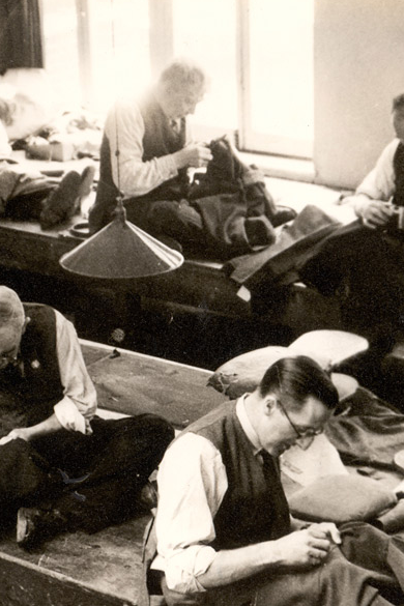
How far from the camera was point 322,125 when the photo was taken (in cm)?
846

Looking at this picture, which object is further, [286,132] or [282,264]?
[286,132]

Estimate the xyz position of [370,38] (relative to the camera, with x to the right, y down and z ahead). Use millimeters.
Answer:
(1087, -1704, 7978)

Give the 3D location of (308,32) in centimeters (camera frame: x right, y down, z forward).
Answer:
(72, -182, 834)

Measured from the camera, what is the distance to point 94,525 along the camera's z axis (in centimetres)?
469

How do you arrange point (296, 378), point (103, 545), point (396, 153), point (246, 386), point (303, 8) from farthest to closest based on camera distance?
point (303, 8)
point (396, 153)
point (246, 386)
point (103, 545)
point (296, 378)

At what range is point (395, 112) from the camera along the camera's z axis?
621cm

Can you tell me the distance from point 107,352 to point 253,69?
10.5 feet

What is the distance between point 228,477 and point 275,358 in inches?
68.2

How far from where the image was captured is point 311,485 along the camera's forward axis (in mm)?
4686

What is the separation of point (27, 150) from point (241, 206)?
274 centimetres

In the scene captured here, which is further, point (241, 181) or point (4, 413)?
point (241, 181)

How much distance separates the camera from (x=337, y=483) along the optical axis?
4655 millimetres

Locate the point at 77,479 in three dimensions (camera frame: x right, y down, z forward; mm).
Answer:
(-508, 717, 4983)

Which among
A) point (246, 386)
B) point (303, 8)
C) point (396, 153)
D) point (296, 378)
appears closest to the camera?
point (296, 378)

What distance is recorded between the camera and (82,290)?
307 inches

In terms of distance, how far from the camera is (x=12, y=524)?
15.5 feet

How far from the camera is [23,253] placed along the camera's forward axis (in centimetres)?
793

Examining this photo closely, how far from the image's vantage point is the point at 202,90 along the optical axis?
653 centimetres

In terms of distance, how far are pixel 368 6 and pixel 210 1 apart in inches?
52.5

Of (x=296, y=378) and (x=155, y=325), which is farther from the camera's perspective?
(x=155, y=325)

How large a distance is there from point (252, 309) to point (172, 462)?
3284 mm

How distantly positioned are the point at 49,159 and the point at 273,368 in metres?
5.88
